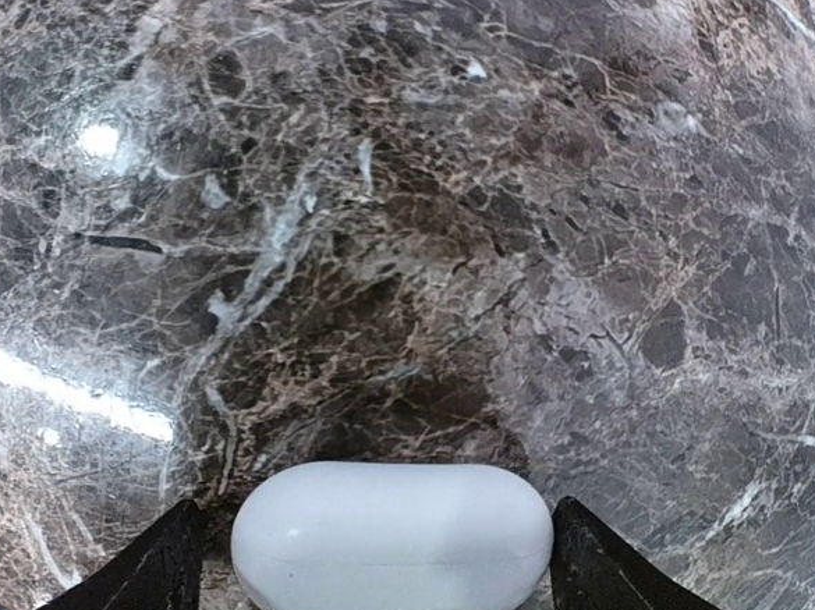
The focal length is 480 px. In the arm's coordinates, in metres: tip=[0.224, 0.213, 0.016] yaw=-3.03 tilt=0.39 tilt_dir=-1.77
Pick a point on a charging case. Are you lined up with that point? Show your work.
Charging case: pixel (336, 539)
Where the gripper would land: (376, 528)
Offset right in the image ≈ -0.009 m
Offset up in the image ≈ 0.008 m, after correcting for the viewing angle (in raw pixels, the point is below the landing spot)
Image right, in the arm's axes = (cos(yaw), sin(yaw)) = (cos(-3.03), sin(-3.03)) = (-0.994, -0.111)
Image up, in the arm's axes = (-sin(yaw), cos(yaw)) = (0.111, -0.994)
Move = offset right × image right + offset up × image up = -0.009 × (-0.994, -0.111) + 0.008 × (0.111, -0.994) = (0.010, -0.007) m
New position = tip + move = (0.224, 0.213) + (0.010, -0.007) = (0.234, 0.206) m
Distance to move = √(0.010² + (-0.007)²) = 0.012 m
Lined up (within 0.02 m)? 0.012 < 0.02, so yes
